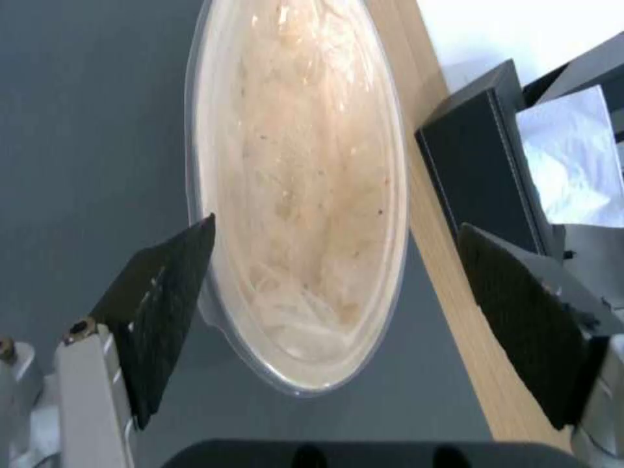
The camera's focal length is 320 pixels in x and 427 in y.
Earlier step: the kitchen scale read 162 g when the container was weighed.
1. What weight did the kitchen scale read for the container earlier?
The kitchen scale read 162 g.
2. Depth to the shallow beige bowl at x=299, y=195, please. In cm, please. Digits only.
21.2
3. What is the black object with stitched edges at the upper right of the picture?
A tissue box
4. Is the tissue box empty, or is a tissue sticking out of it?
A white tissue is sticking out of the box.
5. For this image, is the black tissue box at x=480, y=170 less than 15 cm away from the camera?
no
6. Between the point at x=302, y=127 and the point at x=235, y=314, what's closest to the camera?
point at x=235, y=314
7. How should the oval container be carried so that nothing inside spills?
Keep it level and grip gently
